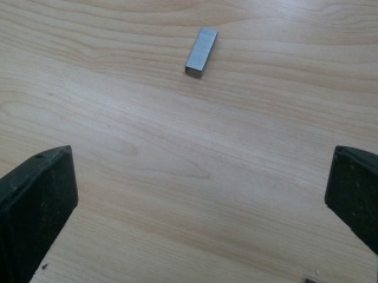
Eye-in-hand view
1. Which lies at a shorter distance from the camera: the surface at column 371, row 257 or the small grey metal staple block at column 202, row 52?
The surface at column 371, row 257 is closer.
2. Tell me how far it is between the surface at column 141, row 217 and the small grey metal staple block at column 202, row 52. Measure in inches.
It's about 4.6 inches.
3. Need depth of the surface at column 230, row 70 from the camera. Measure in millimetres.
Roughly 183 millimetres.
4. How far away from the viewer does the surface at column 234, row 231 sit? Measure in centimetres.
14.8 centimetres from the camera.
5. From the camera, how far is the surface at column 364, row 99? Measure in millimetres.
That's 175 millimetres.
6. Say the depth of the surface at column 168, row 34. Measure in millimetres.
That's 191 millimetres.
